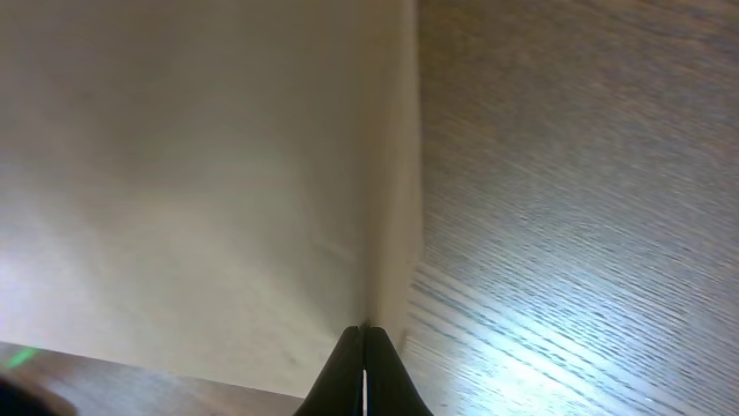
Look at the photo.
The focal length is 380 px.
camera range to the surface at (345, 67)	17 cm
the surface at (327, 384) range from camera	6 cm
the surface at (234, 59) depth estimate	18 cm
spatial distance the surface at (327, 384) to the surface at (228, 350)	22 cm
